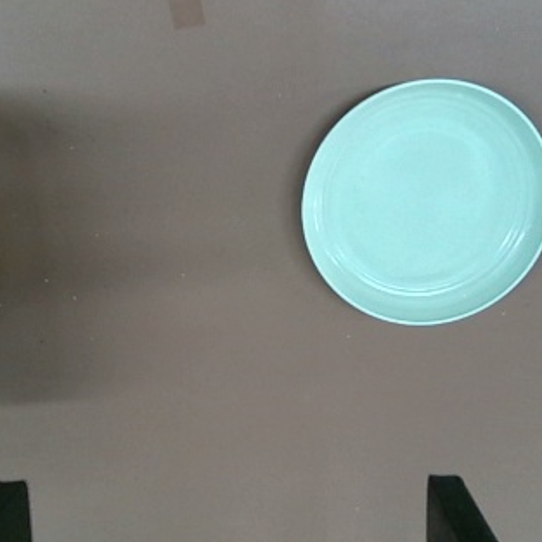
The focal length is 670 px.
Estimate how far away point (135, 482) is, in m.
0.629
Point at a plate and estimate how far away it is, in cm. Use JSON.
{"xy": [430, 187], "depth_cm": 53.8}
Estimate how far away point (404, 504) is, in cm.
63.8
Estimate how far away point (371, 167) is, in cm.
53.1
